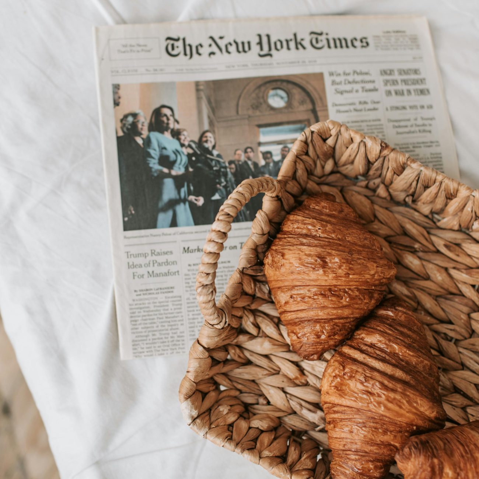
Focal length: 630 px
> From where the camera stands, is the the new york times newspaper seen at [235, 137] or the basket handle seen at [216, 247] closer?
The basket handle.
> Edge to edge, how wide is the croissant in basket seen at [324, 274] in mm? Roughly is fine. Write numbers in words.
Ninety-nine millimetres.
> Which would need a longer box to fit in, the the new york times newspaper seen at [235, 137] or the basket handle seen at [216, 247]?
The the new york times newspaper.
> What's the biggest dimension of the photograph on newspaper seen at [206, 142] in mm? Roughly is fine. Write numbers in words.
Two hundred seventeen millimetres.
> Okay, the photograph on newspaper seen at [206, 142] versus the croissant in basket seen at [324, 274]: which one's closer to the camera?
The croissant in basket.
